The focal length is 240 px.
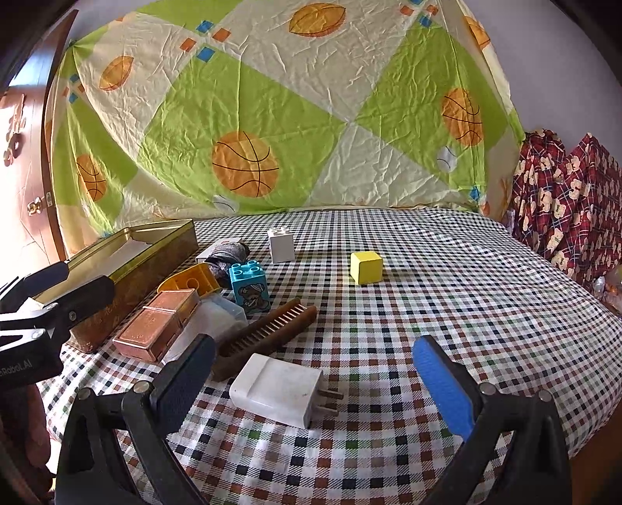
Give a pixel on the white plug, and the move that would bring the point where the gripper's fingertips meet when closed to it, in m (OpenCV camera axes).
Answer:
[278,390], offset (-0.021, 0.032, -0.009)

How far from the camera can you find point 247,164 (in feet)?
1.577

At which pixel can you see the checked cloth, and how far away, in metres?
(447, 295), 0.226 metres

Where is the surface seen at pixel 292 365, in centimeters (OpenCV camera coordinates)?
(-1.3, 6.0, 13.7)

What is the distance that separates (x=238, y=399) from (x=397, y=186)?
532 mm

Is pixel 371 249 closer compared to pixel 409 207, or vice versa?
pixel 371 249

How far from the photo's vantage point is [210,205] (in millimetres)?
540

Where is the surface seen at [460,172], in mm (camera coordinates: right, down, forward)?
(368, -240, 485)

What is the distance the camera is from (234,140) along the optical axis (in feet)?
1.487

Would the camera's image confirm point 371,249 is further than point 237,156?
No

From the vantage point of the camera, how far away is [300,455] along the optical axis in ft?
0.326

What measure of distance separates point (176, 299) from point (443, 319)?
22.9 cm

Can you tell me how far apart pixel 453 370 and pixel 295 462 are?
92mm

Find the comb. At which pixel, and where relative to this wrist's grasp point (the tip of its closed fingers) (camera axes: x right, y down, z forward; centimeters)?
(267, 334), offset (-3.6, 1.5, 4.7)

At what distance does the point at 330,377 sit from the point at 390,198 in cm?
47.6

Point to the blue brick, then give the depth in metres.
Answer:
[249, 286], 0.207 metres

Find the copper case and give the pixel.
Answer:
(156, 324)

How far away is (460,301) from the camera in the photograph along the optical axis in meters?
0.214

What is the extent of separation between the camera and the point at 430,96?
0.410 meters

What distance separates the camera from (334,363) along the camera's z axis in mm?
161

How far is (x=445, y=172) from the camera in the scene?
1.613 feet

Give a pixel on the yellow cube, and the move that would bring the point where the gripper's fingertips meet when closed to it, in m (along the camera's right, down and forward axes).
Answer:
[366, 267], offset (0.054, -0.036, 0.121)
